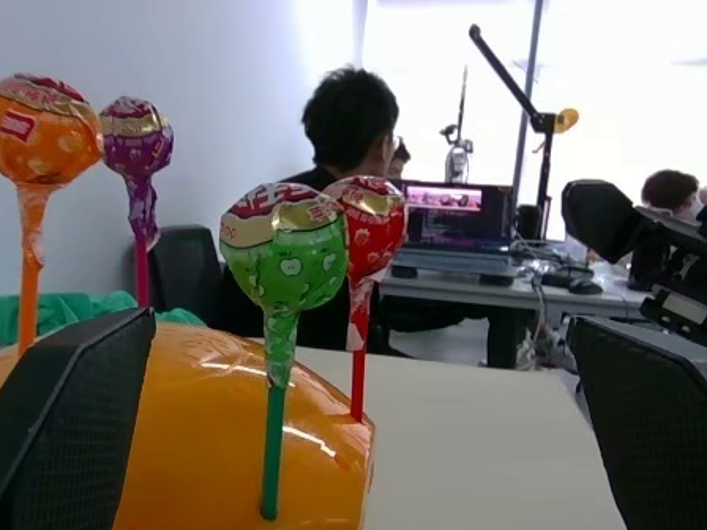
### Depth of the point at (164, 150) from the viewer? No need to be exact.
Roughly 23 centimeters

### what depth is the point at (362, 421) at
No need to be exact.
Roughly 20 centimeters

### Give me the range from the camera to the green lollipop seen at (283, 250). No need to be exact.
Roughly 14 centimeters

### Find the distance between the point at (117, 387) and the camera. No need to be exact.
Roughly 8 centimeters

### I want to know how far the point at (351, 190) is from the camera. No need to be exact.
Roughly 19 centimeters

